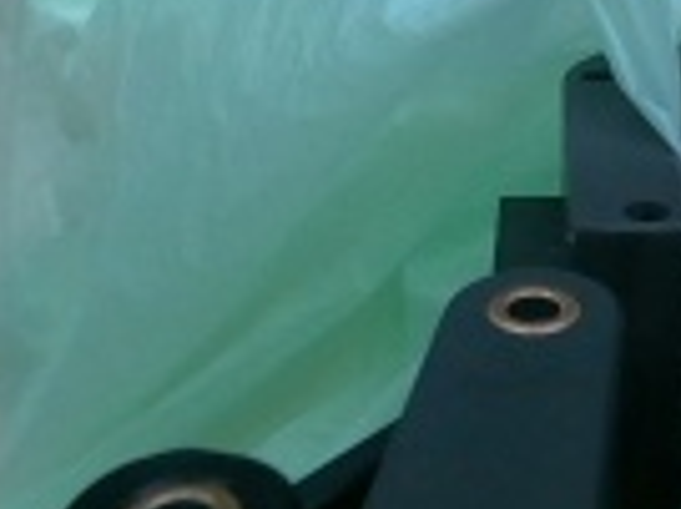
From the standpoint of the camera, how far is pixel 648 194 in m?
0.084

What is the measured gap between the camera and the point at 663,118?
0.312ft

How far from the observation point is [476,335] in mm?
72

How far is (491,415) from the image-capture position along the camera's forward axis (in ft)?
0.212

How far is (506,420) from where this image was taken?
64mm

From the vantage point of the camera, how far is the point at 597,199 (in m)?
0.084
